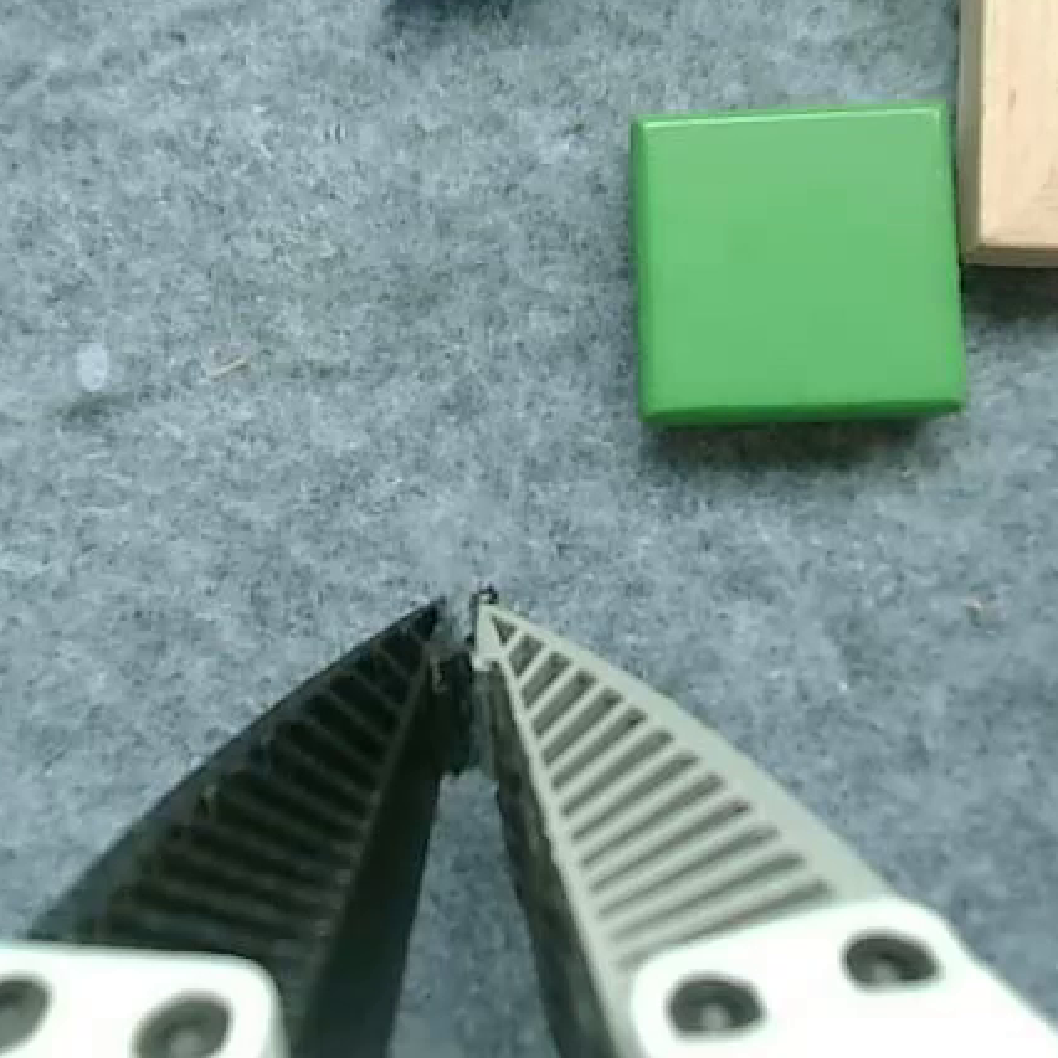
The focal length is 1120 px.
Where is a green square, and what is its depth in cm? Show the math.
Pixel: (795, 264)
Edges: (635, 271), (958, 257)
Size in the image = sqrt((958 - 635)^2 + (271 - 257)^2) = 323 px
Physical size ≈ 3.5 cm
Depth = focal length * physical size / size in the image = 1120 * 3.5 / 323 = 12.1 cm
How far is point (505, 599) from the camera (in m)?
0.134
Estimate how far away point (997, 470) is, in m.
0.131
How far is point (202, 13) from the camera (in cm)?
14.1
